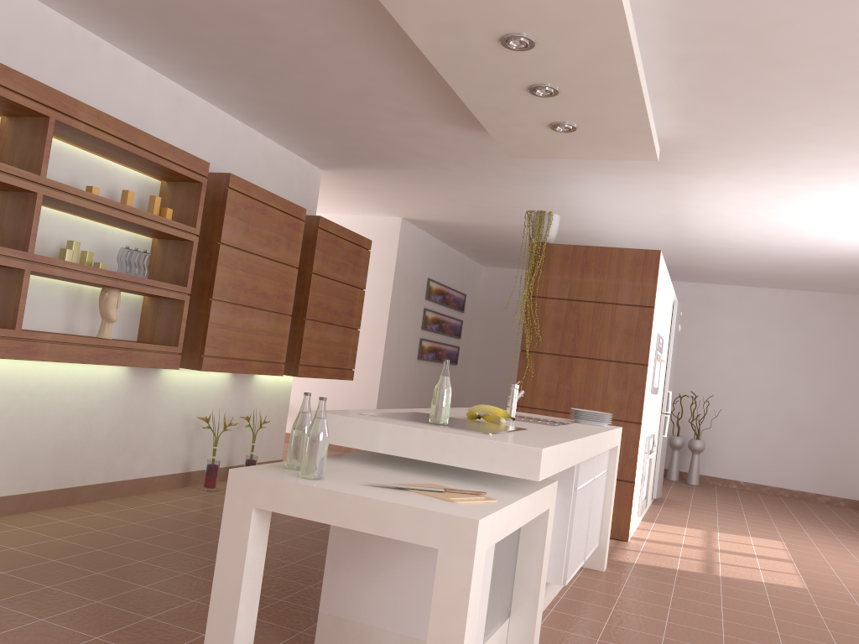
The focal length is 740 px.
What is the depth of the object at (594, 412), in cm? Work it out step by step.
Edges: (570, 409), (612, 415)
Physical size ~ 23.4 cm
Size in the image = sqrt((612 - 570)**2 + (415 - 409)**2) = 42 px
Distance from the camera = focal length * physical size / size in the image = 740 * 23.4 / 42 = 412.3 cm
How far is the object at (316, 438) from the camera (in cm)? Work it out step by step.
Edges: (323, 397), (311, 479)
Physical size ~ 23.6 cm
Size in the image = sqrt((323 - 311)**2 + (479 - 397)**2) = 83 px
Distance from the camera = focal length * physical size / size in the image = 740 * 23.6 / 83 = 210.4 cm
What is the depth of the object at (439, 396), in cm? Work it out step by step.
Edges: (445, 359), (438, 425)
Physical size ~ 23.4 cm
Size in the image = sqrt((445 - 438)**2 + (425 - 359)**2) = 66 px
Distance from the camera = focal length * physical size / size in the image = 740 * 23.4 / 66 = 262.4 cm
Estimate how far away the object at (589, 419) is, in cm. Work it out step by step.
Edges: (571, 418), (612, 419)
Physical size ~ 22.7 cm
Size in the image = sqrt((612 - 571)**2 + (419 - 418)**2) = 41 px
Distance from the camera = focal length * physical size / size in the image = 740 * 22.7 / 41 = 409.7 cm
